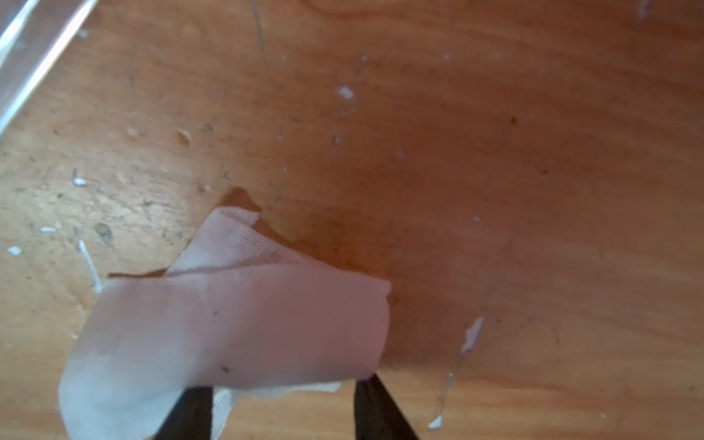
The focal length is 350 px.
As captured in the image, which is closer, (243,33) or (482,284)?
(243,33)

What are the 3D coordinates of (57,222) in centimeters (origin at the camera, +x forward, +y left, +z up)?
(7.5, 7.2, -0.1)

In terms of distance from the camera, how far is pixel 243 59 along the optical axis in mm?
69

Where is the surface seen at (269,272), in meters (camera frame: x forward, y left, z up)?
(0.085, 0.021, -0.012)

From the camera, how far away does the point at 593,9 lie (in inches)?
3.13

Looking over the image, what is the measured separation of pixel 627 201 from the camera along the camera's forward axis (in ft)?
0.335

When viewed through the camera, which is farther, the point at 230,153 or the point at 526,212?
the point at 526,212

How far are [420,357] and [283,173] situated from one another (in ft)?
0.222

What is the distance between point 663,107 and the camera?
0.092 metres

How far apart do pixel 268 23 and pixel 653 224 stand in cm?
10.7

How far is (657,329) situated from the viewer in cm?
12.3

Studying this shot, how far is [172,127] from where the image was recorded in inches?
2.81

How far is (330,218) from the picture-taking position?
0.088 meters

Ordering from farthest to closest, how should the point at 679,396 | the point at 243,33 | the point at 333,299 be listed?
the point at 679,396 > the point at 333,299 > the point at 243,33

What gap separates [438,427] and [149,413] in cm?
9.0

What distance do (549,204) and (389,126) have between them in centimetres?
4.6

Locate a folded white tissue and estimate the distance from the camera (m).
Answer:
[229, 325], 0.084 m

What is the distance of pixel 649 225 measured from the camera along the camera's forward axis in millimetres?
106
